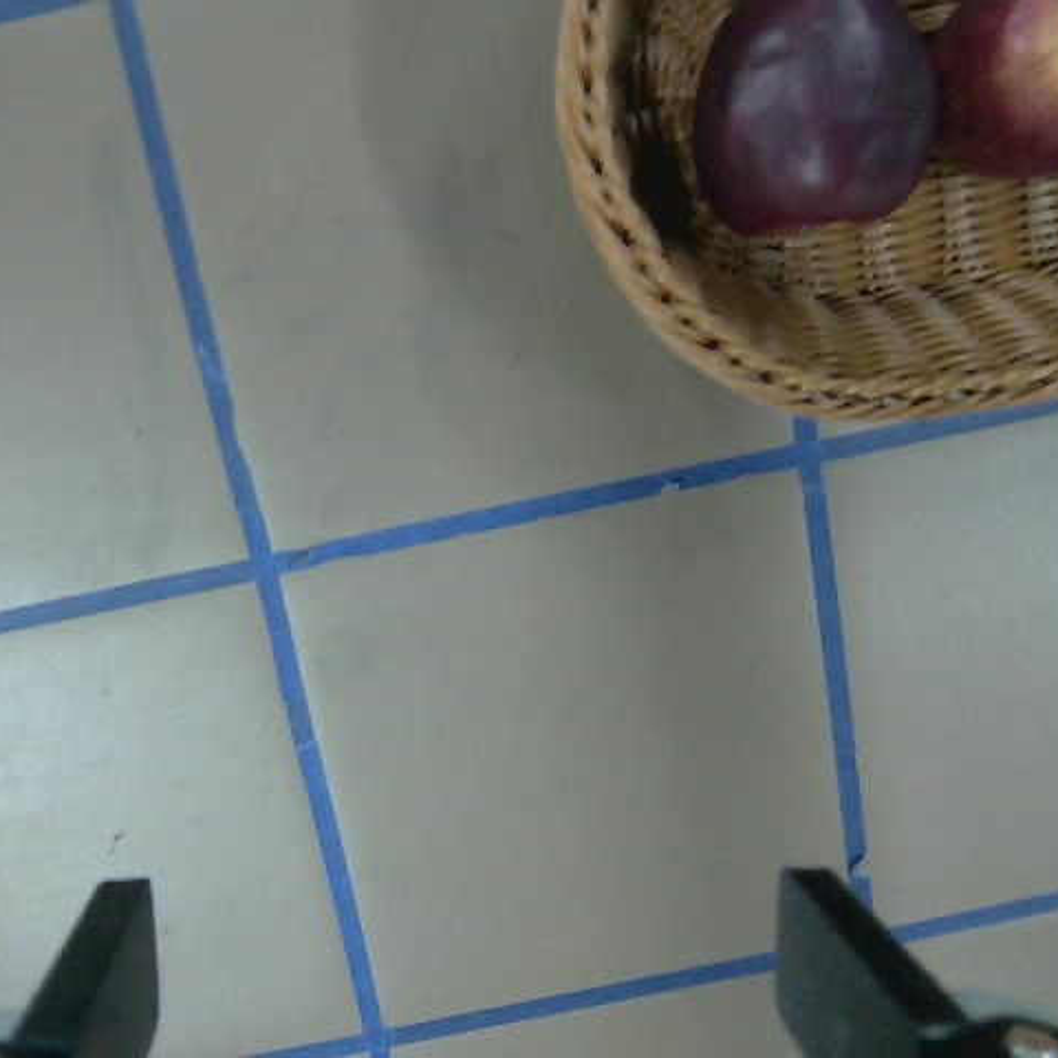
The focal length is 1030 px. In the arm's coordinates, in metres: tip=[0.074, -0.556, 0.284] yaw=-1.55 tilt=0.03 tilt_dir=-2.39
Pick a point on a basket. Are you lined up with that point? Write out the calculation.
Basket: at (735, 331)
Where the gripper would land: (399, 576)
Offset right in the picture ≈ 0.117 m
Offset up in the picture ≈ 0.098 m
Picture right, in the arm's axes = (cos(yaw), sin(yaw)) = (cos(-1.55), sin(-1.55)) = (0.021, -1.000)
Picture up, in the arm's axes = (-sin(yaw), cos(yaw)) = (1.000, 0.021)
Move = offset right * picture right + offset up * picture up = 0.117 * (0.021, -1.000) + 0.098 * (1.000, 0.021) = (0.100, -0.115) m
New position = tip + move = (0.074, -0.556) + (0.100, -0.115) = (0.174, -0.671) m
Length of the move = sqrt(0.100^2 + (-0.115)^2) = 0.152 m
Lined up (within 0.02 m)? 0.152 >= 0.02, so no
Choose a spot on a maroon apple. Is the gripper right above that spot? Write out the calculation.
Maroon apple: at (816, 106)
Where the gripper would land: (399, 576)
Offset right in the picture ≈ 0.143 m
Offset up in the picture ≈ 0.172 m
Picture right, in the arm's axes = (cos(yaw), sin(yaw)) = (cos(-1.55), sin(-1.55)) = (0.021, -1.000)
Picture up, in the arm's axes = (-sin(yaw), cos(yaw)) = (1.000, 0.021)
Move = offset right * picture right + offset up * picture up = 0.143 * (0.021, -1.000) + 0.172 * (1.000, 0.021) = (0.175, -0.139) m
New position = tip + move = (0.074, -0.556) + (0.175, -0.139) = (0.249, -0.695) m
Length of the move = sqrt(0.175^2 + (-0.139)^2) = 0.223 m
Lined up (within 0.02 m)? 0.223 >= 0.02, so no
